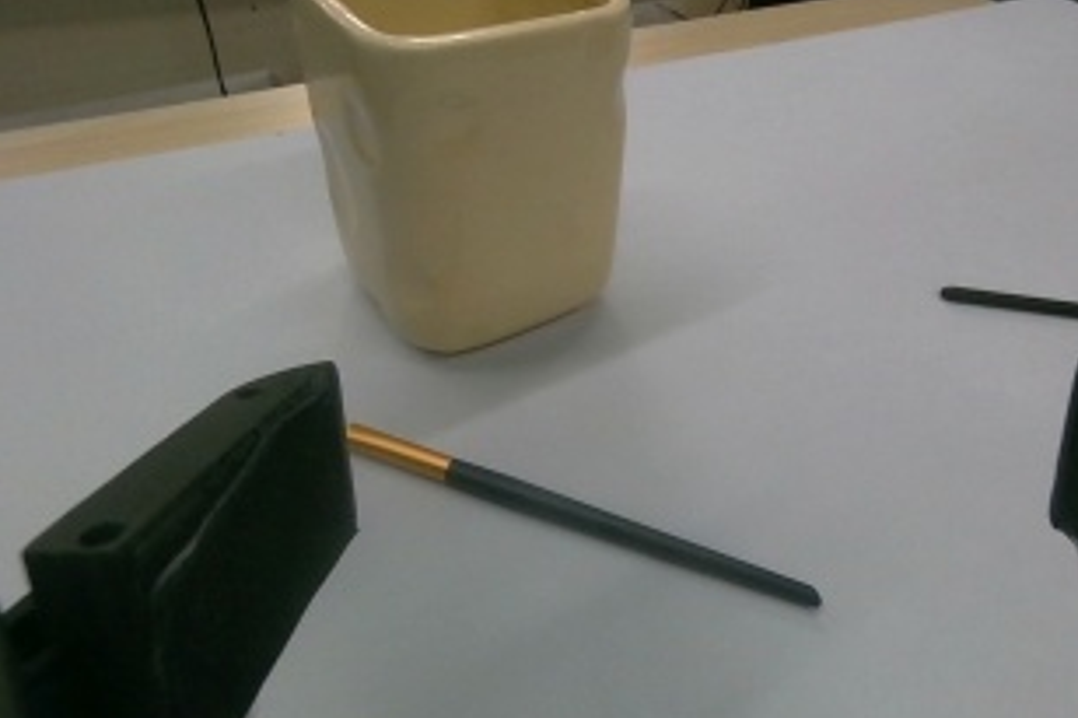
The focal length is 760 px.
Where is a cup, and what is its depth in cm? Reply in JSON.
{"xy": [463, 131], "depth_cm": 20.3}
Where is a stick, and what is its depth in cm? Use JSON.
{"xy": [586, 516], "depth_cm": 21.3}
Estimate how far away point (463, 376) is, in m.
0.256
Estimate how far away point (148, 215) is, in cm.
31.0
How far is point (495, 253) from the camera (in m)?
0.235
